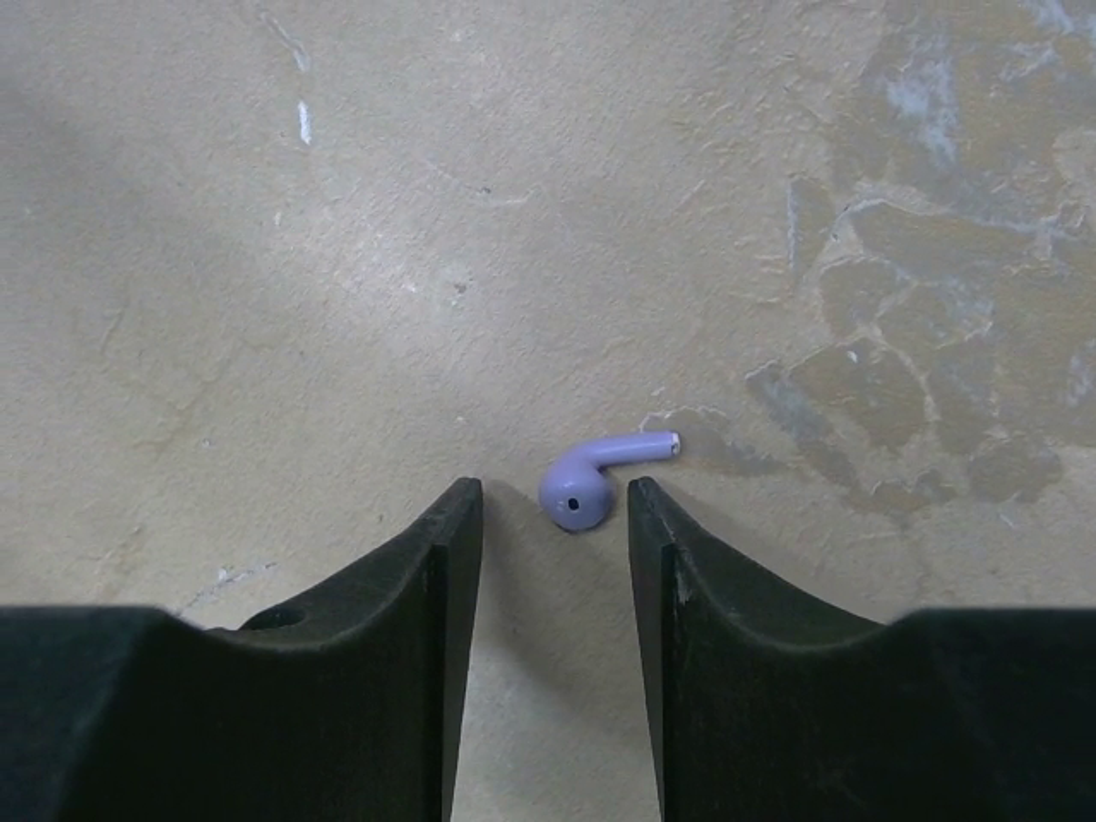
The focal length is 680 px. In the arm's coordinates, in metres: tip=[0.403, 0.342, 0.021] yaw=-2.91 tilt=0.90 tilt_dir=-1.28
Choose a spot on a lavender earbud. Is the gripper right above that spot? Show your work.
Lavender earbud: at (576, 495)
Spot straight below the gripper: (554, 490)
Error right in the picture: about 0.005 m
Error up in the picture: about -0.001 m
Picture right, in the arm's axes = (cos(yaw), sin(yaw)) = (cos(-2.91), sin(-2.91)) = (-0.973, -0.230)
Picture up, in the arm's axes = (-sin(yaw), cos(yaw)) = (0.230, -0.973)
Move = error right * picture right + error up * picture up = 0.005 * (-0.973, -0.230) + (-0.001) * (0.230, -0.973) = (-0.005, 0.000) m
Goal = tip + move = (0.403, 0.342) + (-0.005, 0.000) = (0.398, 0.342) m
Distance to move = sqrt((-0.005)^2 + 0.000^2) = 0.005 m
Lined up (within 0.02 m)? 0.005 < 0.02, so yes
